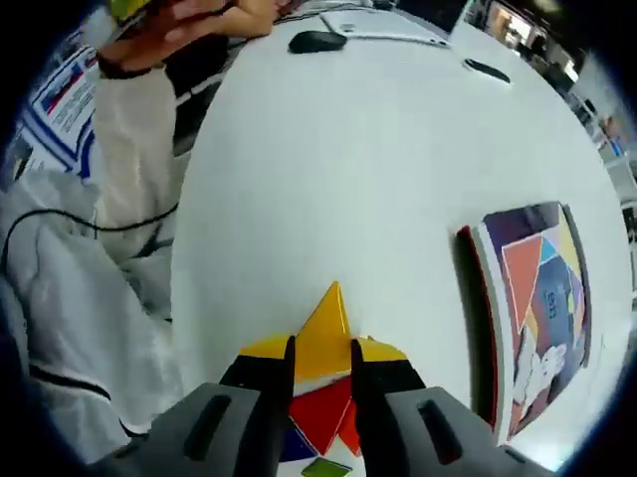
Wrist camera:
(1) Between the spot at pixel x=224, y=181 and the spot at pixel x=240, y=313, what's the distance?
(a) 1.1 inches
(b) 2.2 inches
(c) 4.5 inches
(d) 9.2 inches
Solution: c
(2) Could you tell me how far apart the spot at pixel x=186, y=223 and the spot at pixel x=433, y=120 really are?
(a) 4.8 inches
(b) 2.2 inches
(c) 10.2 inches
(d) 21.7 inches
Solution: c
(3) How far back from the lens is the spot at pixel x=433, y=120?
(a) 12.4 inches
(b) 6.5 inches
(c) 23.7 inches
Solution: b
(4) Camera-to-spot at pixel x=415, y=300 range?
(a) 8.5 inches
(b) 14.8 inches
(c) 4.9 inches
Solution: c
